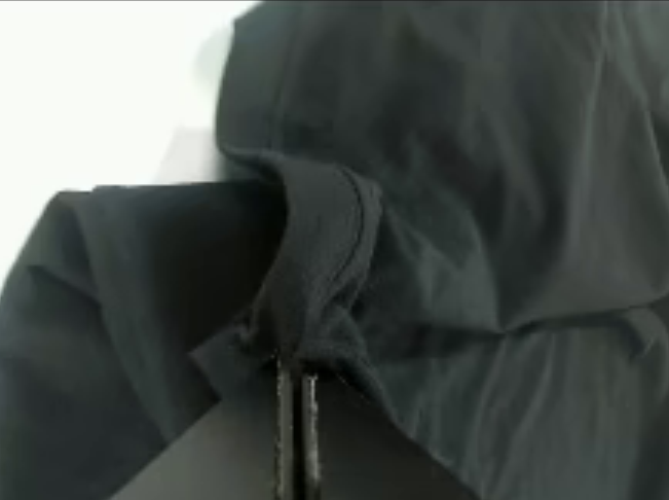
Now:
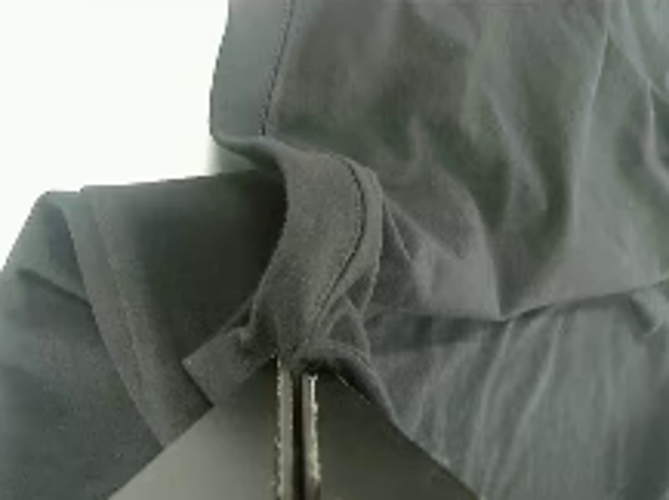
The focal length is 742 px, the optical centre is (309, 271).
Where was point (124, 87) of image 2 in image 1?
[132, 99]
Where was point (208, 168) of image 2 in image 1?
[213, 175]
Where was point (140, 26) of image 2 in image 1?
[148, 39]
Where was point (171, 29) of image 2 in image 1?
[177, 42]
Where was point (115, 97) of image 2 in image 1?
[123, 108]
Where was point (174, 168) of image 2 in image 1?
[180, 177]
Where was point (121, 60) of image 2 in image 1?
[130, 72]
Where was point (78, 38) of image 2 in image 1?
[88, 51]
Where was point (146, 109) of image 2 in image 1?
[153, 120]
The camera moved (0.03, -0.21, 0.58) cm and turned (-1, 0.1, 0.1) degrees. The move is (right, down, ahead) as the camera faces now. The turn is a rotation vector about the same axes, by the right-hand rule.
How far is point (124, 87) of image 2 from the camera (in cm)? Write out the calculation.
In image 1: (132, 99)
Lens distortion: small
Without the rotation = (132, 99) rotated by (1, -0.1, -0.1) degrees = (130, 86)
Shift in x = 130 − 124 = 6 px, too small to triangulate
Depth by eye ≈ 22.7 cm
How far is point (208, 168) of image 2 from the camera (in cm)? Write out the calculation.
In image 1: (213, 175)
Lens distortion: small
Without the rotation = (213, 175) rotated by (1, -0.1, -0.1) degrees = (211, 162)
Shift in y = 162 − 168 = -6 px, too small to triangulate
Depth by eye ≈ 25.0 cm
